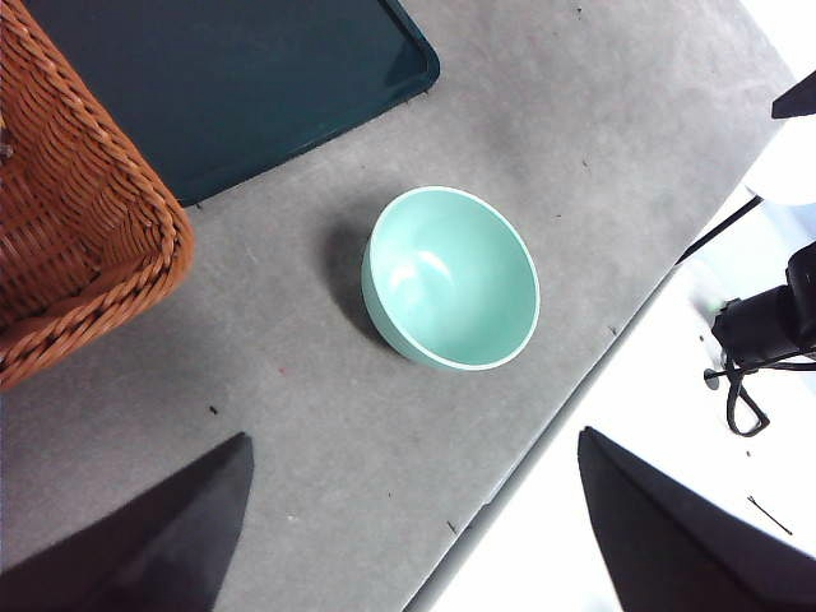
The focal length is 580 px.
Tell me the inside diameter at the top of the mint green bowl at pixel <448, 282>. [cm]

11.5 cm.

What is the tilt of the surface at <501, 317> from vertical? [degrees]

25 degrees.

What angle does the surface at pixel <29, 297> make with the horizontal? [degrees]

1 degree.

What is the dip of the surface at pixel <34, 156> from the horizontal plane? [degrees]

66 degrees.

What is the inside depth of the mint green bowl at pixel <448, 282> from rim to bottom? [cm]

5.5 cm.

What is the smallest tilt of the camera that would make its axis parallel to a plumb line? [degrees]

34 degrees.

